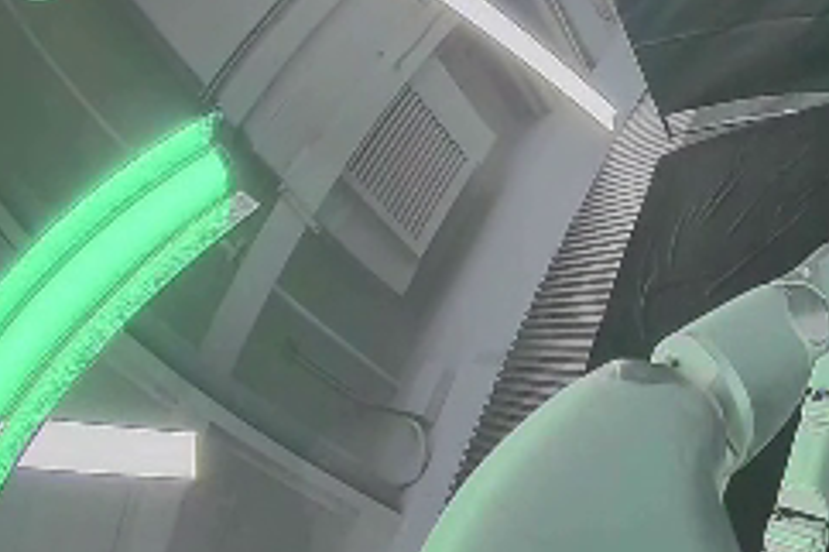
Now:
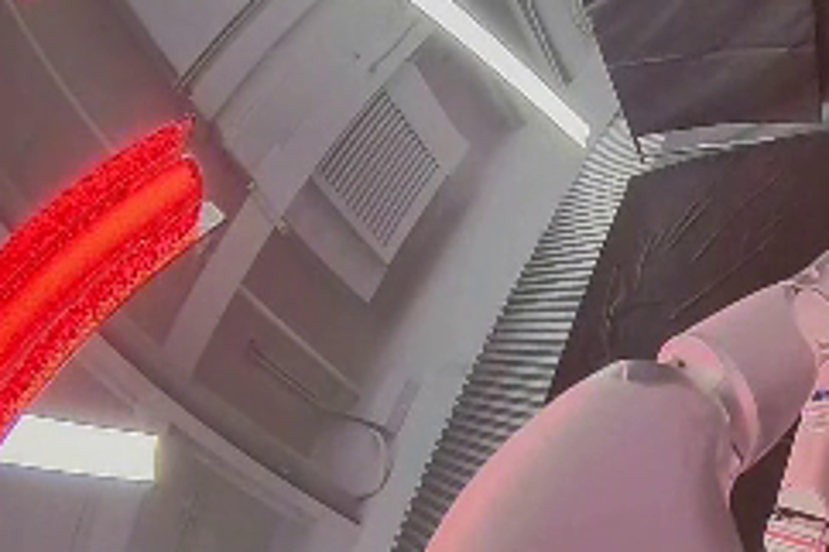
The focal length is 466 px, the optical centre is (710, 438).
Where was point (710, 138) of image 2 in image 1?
[740, 112]
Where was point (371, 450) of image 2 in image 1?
[410, 440]
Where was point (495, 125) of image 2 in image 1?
[521, 113]
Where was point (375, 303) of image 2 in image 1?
[409, 296]
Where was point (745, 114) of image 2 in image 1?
[774, 86]
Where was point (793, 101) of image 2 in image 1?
[822, 70]
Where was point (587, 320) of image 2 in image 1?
[621, 301]
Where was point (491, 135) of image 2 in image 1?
[518, 124]
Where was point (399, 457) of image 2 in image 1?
[437, 446]
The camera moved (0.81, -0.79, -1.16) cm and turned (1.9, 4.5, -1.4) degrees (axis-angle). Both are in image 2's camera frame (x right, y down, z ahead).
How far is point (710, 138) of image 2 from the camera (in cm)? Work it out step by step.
Same point in image 1: (740, 112)
Lens distortion: too large to triangulate
Estimated depth ≈ 147.4 cm
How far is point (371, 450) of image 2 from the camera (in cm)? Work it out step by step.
Same point in image 1: (410, 440)
Lens distortion: too large to triangulate
Estimated depth ≈ 141.2 cm
